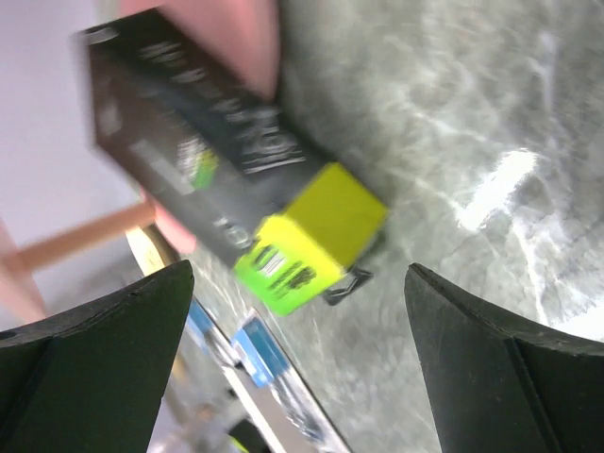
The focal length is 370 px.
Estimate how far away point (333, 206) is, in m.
0.19
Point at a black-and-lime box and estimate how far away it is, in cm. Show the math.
Pixel: (279, 211)
Edges: (85, 31), (346, 274)
Size in the image = sqrt((346 - 85)**2 + (274 - 31)**2) = 357 px
True size ~ 18.0 cm
Distance from the camera = focal length * true size / size in the image = 370 * 18.0 / 357 = 18.7 cm
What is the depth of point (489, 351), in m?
0.08
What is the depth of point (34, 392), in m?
0.07
